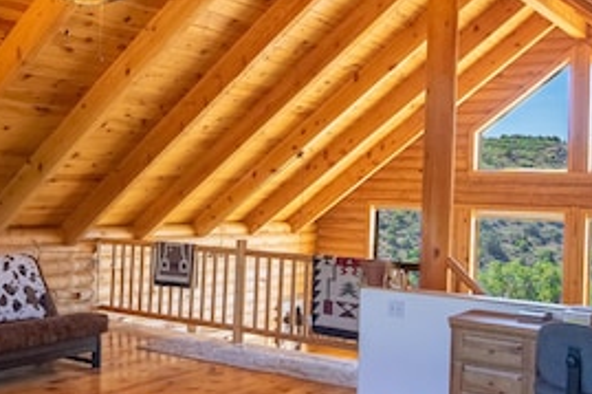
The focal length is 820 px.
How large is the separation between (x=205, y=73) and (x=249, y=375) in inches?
97.4

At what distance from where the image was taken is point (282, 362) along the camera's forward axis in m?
6.69

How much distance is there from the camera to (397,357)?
221 inches

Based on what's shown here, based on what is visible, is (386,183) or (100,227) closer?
(100,227)

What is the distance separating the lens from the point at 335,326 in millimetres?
6986

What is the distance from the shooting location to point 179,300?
9.00 metres

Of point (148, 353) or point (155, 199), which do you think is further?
point (155, 199)

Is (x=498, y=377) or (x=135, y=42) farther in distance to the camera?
(x=135, y=42)

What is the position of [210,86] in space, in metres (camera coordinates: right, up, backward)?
(-0.72, 0.92, -6.79)

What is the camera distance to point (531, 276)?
9.86m

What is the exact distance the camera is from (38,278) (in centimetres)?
626

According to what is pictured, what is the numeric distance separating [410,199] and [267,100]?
344 centimetres

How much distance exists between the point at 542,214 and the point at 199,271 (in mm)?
3900

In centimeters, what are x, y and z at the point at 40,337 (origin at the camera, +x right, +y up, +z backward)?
(-178, -99, -553)

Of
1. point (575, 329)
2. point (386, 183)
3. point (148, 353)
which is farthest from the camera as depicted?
point (386, 183)

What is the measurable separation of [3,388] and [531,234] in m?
6.42

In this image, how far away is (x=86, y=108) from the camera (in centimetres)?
608

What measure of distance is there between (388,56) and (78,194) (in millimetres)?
3289

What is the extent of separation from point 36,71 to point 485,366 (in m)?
3.46

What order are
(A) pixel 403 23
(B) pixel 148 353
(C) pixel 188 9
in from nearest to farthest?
(C) pixel 188 9, (B) pixel 148 353, (A) pixel 403 23

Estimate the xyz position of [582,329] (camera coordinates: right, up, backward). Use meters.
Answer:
(1.35, -0.64, -4.30)

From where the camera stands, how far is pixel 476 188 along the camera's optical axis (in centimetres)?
998

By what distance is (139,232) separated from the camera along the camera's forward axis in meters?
8.75
